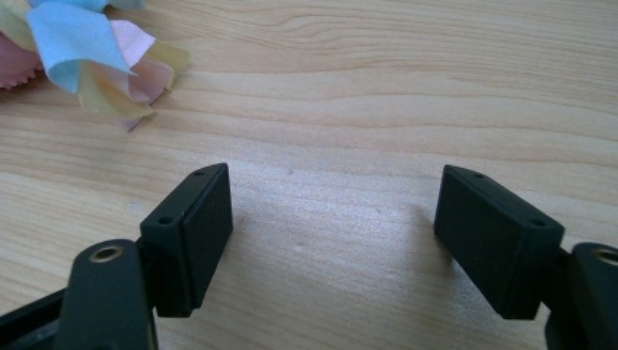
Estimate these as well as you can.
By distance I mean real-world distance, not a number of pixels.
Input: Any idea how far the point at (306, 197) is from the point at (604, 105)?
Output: Around 12.9 centimetres
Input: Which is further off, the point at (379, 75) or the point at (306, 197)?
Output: The point at (379, 75)
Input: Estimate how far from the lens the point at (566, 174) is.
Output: Around 11.4 centimetres
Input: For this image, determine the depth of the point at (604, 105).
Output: Around 12.9 centimetres
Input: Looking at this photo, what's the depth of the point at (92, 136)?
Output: Around 12.1 centimetres
